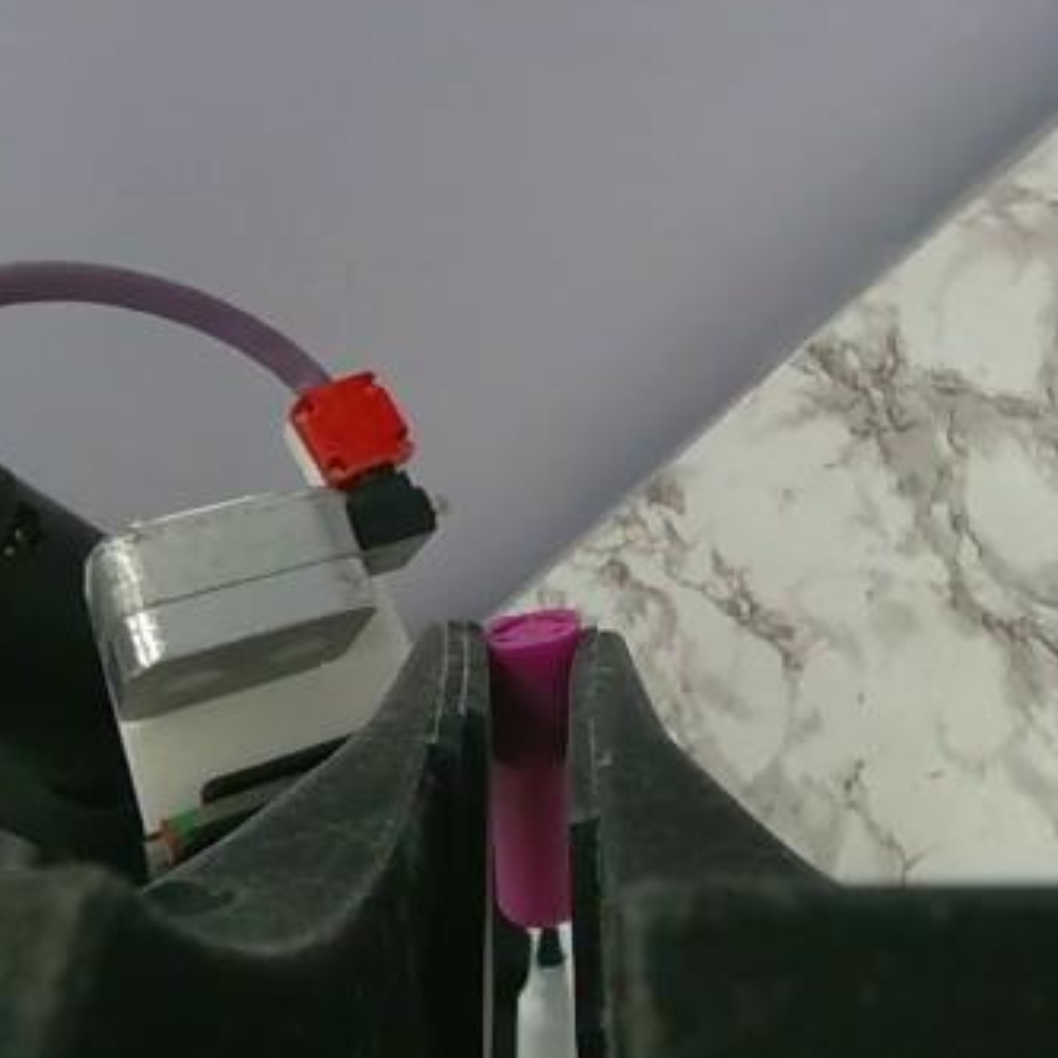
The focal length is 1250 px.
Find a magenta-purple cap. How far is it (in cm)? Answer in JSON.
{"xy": [535, 646], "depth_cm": 14.5}
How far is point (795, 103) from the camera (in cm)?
71.0
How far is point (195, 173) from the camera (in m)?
0.615
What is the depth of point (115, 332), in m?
0.637
